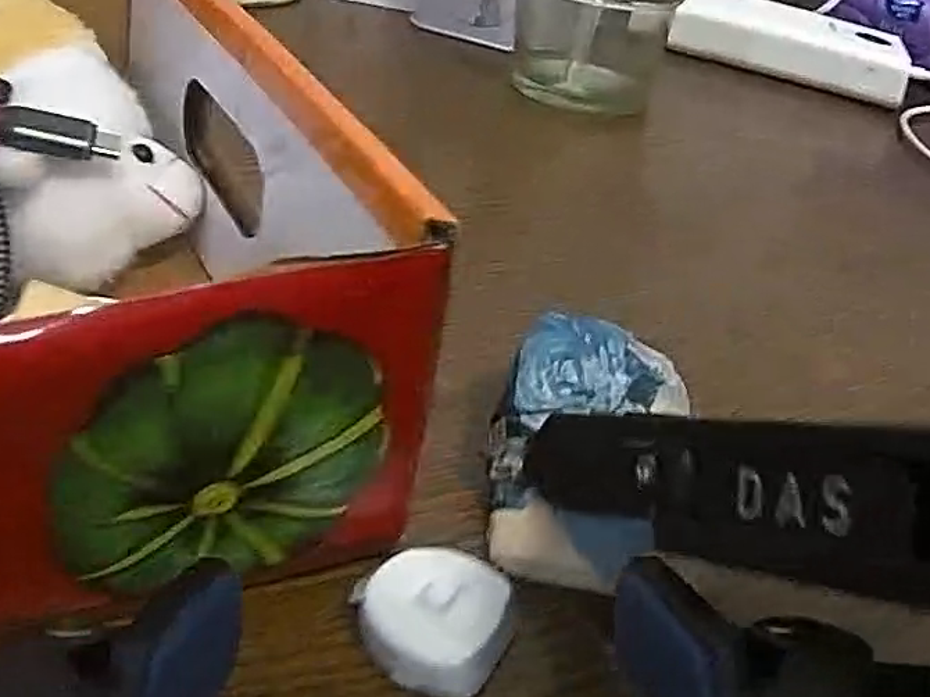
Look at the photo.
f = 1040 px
Determine the physical width of the small white case. Use mm.
Close to 29 mm.
How far from the camera would you say the small white case is? Use mm.
Approximately 178 mm.
